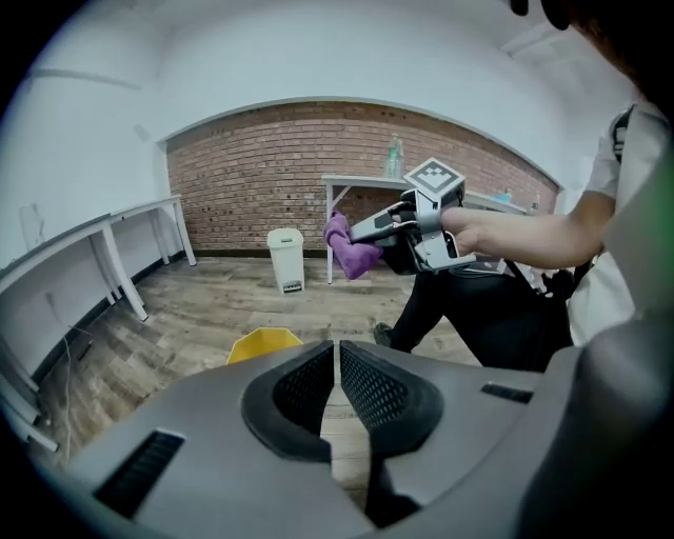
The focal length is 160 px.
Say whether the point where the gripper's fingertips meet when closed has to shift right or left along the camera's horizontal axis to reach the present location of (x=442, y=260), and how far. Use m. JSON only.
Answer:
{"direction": "right", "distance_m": 0.124}

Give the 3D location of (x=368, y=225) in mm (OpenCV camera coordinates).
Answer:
(46, -59, 228)

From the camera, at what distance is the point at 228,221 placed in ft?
4.623

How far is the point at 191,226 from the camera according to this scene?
140.5 cm

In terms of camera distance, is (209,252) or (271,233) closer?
(271,233)

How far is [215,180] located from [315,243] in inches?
47.09

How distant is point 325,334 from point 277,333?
36.7 cm

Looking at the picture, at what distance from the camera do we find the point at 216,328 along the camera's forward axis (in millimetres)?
747

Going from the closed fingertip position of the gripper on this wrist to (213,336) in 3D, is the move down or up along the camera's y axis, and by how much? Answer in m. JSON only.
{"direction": "down", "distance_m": 0.336}

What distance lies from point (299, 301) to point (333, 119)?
1.470 meters

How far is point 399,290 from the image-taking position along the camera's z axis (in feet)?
3.767

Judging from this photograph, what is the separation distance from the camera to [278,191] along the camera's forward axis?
1.308 metres

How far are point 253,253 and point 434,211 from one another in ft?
5.626

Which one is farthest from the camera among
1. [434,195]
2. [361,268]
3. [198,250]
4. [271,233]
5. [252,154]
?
[198,250]

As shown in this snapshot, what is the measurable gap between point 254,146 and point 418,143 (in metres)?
1.458

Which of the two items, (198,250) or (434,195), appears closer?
(434,195)

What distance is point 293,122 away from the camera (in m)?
1.042

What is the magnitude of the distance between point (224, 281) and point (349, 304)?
103.0 cm

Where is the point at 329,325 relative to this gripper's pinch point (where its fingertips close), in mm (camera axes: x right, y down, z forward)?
(-49, 280, 733)

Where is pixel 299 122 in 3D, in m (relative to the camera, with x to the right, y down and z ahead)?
(-0.310, -1.201, 1.045)

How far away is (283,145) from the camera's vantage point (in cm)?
113.0

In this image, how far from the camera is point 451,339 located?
2.359 ft

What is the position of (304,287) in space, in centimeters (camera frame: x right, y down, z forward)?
(-23.4, 16.5, 114.9)

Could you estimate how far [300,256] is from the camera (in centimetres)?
99.3

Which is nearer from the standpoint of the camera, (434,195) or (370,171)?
(434,195)

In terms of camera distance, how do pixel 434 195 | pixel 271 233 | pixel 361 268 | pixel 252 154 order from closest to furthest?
pixel 434 195 < pixel 361 268 < pixel 271 233 < pixel 252 154

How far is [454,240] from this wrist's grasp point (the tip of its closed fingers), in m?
0.181
